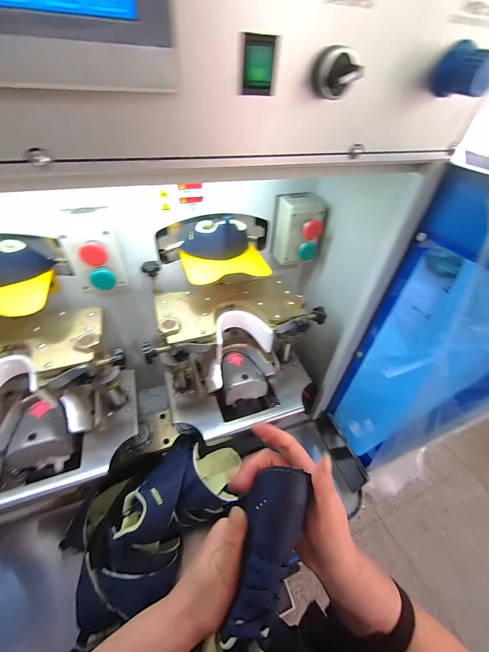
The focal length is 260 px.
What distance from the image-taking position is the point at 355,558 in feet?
0.85

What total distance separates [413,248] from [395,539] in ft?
4.71

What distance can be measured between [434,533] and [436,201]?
1579 millimetres

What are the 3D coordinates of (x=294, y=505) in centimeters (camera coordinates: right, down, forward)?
(4.8, 17.1, 25.0)

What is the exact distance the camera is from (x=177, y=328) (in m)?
0.46

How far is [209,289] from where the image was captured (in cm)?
55.6

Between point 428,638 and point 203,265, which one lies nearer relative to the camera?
point 428,638

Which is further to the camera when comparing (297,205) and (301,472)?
(297,205)

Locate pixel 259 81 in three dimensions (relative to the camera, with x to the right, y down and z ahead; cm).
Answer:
(1.1, -17.7, 19.0)

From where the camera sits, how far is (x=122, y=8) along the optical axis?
5.79 inches

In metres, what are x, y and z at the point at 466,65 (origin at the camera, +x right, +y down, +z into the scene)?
(0.180, -0.211, 0.213)

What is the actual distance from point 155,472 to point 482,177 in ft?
2.12

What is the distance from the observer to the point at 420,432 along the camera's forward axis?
1.365 feet

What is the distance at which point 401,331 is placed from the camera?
1.385 ft

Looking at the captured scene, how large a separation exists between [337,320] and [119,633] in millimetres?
545

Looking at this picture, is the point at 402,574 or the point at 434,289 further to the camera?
the point at 402,574

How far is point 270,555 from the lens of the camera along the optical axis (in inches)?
9.47

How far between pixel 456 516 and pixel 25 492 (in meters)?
1.76

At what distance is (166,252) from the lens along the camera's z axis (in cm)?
54.1

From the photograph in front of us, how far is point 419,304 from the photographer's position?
38.3cm

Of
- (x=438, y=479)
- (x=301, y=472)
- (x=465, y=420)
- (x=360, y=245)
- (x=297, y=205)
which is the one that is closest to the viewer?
(x=301, y=472)

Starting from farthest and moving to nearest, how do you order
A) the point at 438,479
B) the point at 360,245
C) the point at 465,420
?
the point at 438,479
the point at 360,245
the point at 465,420

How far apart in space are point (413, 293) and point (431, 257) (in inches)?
2.25
